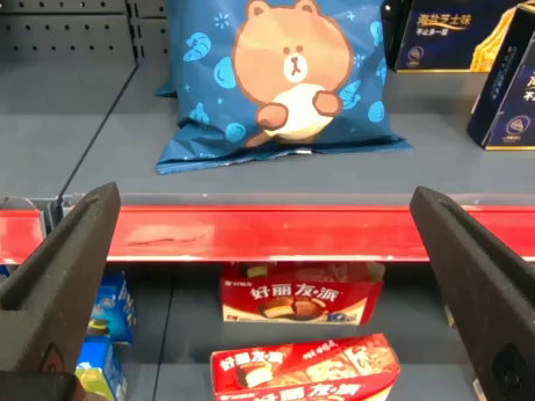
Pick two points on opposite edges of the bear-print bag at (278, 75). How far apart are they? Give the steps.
Physical span: about 15.7 cm
Edges: (173, 86), (385, 64)
Span in the image = sqrt((385 - 173)^2 + (86 - 64)^2) = 213 px
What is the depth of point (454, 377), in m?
0.562
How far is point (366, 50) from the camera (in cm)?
26.4
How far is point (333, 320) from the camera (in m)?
0.618
